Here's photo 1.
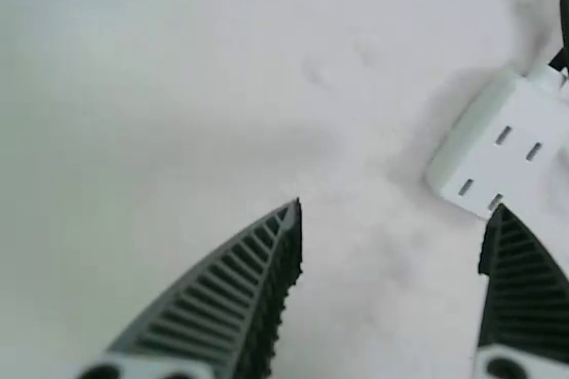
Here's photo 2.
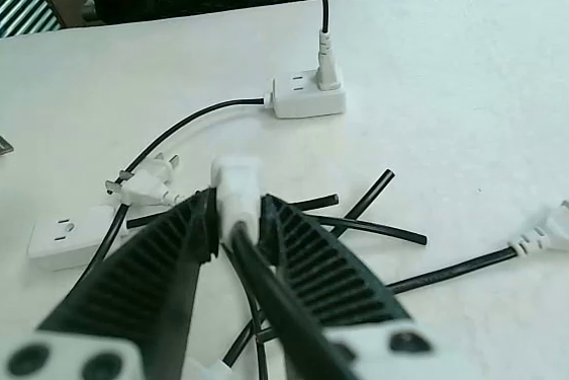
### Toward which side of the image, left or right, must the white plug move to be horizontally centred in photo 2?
Right.

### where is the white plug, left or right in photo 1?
Right.

